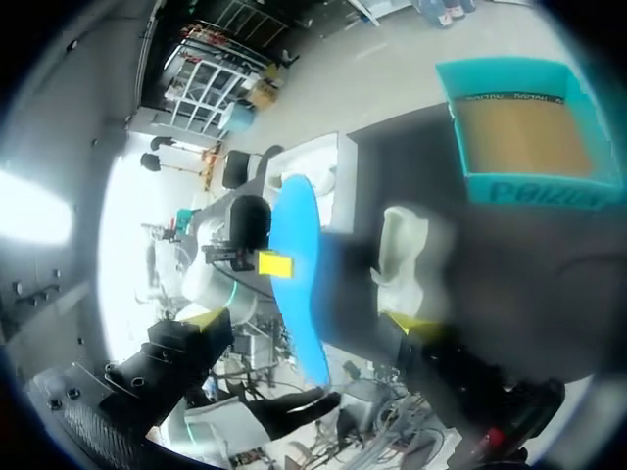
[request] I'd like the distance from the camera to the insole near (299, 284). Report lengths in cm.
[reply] Looks like 20.3 cm.
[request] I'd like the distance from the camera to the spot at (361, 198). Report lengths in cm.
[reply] Looks like 58.0 cm.
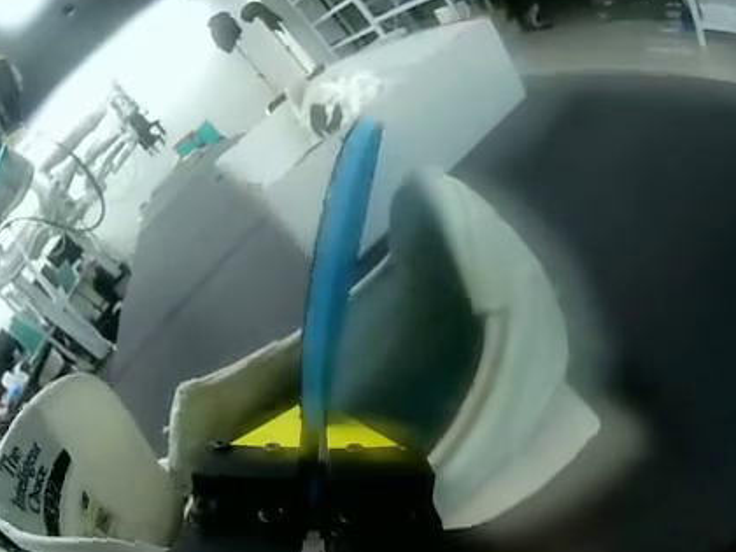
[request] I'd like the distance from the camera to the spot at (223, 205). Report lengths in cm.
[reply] Looks like 75.4 cm.
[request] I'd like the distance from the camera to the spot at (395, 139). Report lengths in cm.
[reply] Looks like 28.7 cm.
